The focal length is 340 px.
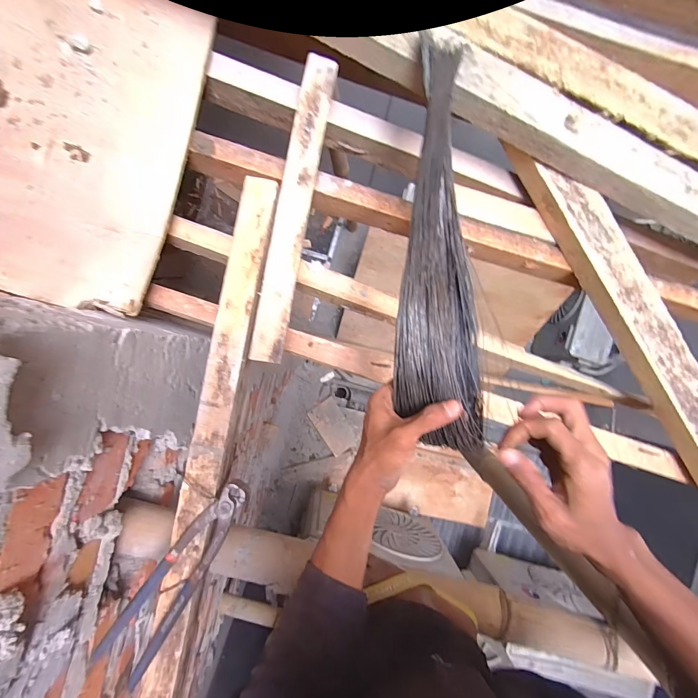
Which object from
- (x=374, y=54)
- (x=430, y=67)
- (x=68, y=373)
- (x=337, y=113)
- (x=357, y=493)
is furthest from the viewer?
(x=337, y=113)

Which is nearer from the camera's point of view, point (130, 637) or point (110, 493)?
point (110, 493)

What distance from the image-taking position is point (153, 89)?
432 millimetres

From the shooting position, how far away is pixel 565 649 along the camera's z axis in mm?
475

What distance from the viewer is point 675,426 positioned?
1.485 ft

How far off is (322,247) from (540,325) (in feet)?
4.664

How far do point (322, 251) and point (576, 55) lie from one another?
1968mm

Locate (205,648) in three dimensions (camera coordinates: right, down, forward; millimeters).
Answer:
(-421, 882, 1011)

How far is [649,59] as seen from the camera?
509 mm

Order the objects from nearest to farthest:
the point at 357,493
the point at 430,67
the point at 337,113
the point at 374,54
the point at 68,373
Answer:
the point at 68,373 < the point at 357,493 < the point at 430,67 < the point at 374,54 < the point at 337,113

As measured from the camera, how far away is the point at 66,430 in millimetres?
257

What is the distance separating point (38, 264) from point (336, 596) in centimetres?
48.2

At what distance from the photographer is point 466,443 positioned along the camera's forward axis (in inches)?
12.24

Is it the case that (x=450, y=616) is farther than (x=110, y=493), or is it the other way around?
(x=450, y=616)

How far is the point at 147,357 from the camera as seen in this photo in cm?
35.3

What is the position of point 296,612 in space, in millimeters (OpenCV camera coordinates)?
(-42, 211, 276)

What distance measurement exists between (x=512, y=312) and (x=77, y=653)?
7.142 feet

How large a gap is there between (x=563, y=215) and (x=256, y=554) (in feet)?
1.937

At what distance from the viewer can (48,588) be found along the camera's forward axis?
0.973ft

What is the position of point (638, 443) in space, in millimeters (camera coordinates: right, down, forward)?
(412, 135, 489)

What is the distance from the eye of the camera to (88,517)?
335 millimetres

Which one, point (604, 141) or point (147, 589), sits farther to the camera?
point (604, 141)

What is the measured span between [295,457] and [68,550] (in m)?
1.579
